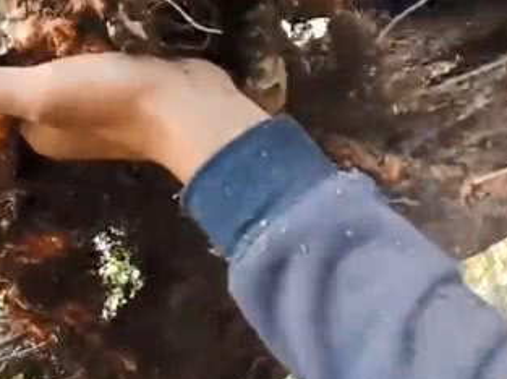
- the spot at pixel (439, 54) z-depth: 123cm
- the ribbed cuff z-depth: 100cm
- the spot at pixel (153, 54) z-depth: 106cm
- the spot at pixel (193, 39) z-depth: 108cm
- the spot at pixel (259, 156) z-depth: 100cm
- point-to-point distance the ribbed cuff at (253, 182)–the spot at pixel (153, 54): 11cm
